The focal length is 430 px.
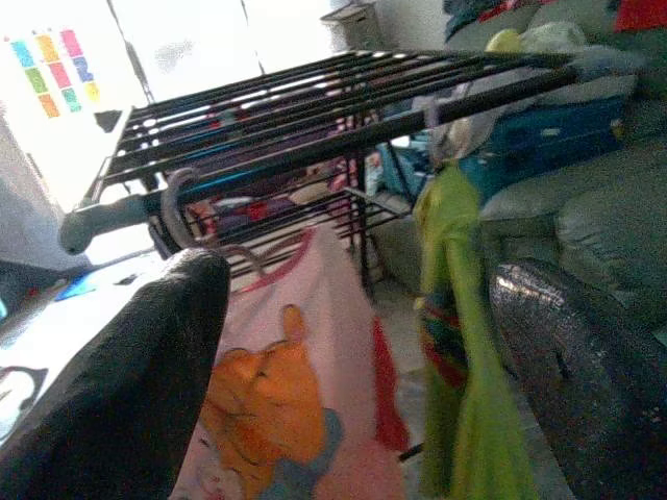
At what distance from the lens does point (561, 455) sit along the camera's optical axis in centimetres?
7.6

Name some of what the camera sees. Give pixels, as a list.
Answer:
- black rack [313,114]
- lime-green shirt [460,344]
- pink garment [292,407]

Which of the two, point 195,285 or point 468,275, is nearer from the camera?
point 195,285

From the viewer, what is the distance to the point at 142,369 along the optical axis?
0.060m

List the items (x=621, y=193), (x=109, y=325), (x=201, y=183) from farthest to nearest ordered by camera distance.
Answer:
(x=621, y=193), (x=201, y=183), (x=109, y=325)

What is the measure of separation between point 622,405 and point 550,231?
0.870 metres

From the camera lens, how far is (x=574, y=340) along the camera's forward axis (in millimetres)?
70

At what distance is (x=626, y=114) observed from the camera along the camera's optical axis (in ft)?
3.184

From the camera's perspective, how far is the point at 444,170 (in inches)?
18.09

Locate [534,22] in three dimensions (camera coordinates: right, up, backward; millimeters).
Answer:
(483, 567, -1035)

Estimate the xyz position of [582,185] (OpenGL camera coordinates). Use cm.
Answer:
(48.6, 13.3, -84.0)

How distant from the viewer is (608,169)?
0.868 meters

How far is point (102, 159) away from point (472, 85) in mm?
481

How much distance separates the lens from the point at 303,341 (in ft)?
1.359

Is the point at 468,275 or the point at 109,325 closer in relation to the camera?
the point at 109,325

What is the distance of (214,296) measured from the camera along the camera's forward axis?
8.8 centimetres

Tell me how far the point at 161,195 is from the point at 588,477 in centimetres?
32.3
